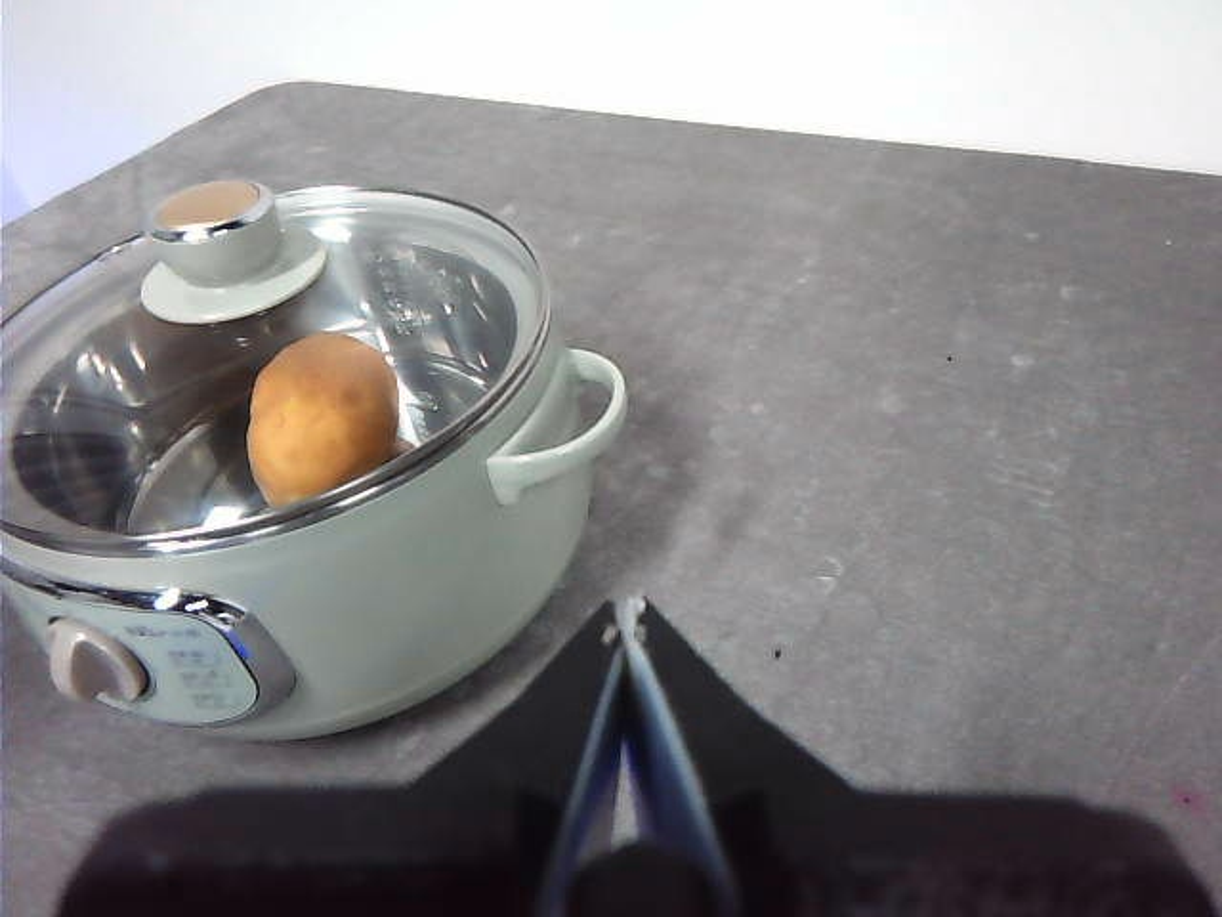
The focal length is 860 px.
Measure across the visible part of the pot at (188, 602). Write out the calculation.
True span ≈ 25.1 cm
Edge pixels: (314, 188), (314, 734)
Apparent span = 734 - 188 = 546 px
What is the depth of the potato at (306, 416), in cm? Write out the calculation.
True span ≈ 6.7 cm
Edge pixels: (248, 436), (395, 387)
Apparent span = √((395 - 248)² + (436 - 387)²) = 155 px
Distance = focal length · true span / apparent span = 860 · 6.7 / 155 = 37.2 cm
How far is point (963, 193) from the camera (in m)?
0.659
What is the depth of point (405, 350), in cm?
43.7
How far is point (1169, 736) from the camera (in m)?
0.336
